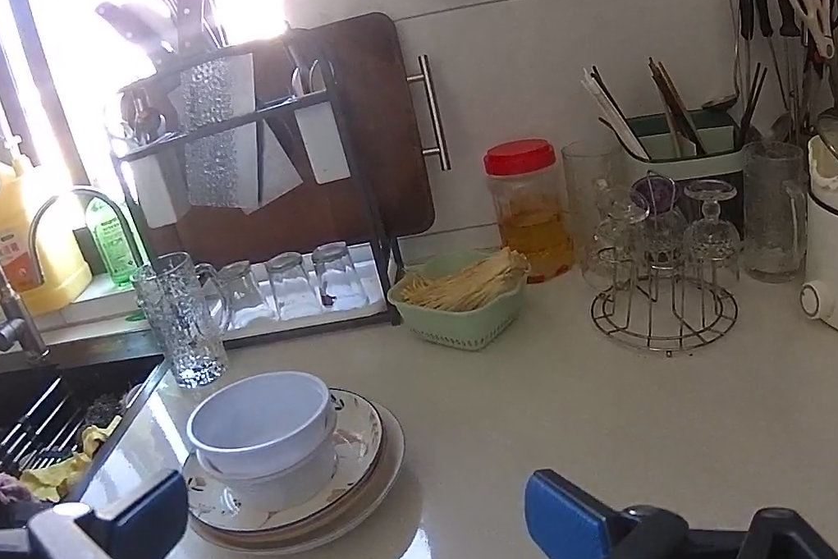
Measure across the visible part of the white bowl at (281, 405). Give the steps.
Actual size ≈ 11.9 cm
Edges: (198, 457), (328, 392)
Size in pixels = √((328 − 198)² + (457 − 392)²) = 145 px
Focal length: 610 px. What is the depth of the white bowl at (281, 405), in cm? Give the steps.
Distance from the camera = focal length × actual size ÷ size in pixels = 610 × 11.9 ÷ 145 = 50.1 cm
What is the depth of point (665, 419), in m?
0.48
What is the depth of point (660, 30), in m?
0.66
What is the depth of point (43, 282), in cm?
100.8
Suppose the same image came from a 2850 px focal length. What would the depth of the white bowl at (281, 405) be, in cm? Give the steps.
Distance from the camera = focal length × actual size ÷ size in pixels = 2850 × 11.9 ÷ 145 = 233.9 cm
